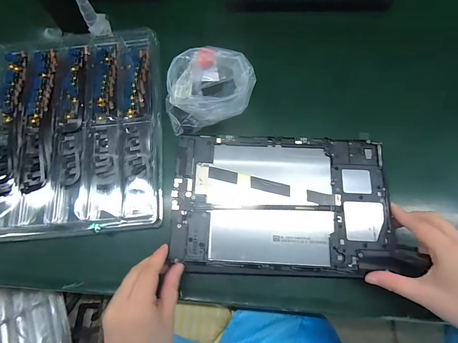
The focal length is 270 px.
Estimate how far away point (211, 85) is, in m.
0.315
